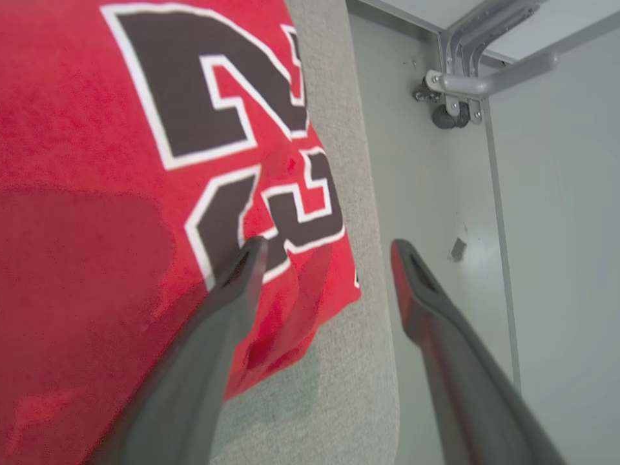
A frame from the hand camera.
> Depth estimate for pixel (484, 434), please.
50 mm.
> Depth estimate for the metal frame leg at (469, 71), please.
757 mm.
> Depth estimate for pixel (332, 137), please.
225 mm.
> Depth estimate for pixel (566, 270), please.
650 mm.
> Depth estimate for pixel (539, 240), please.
690 mm.
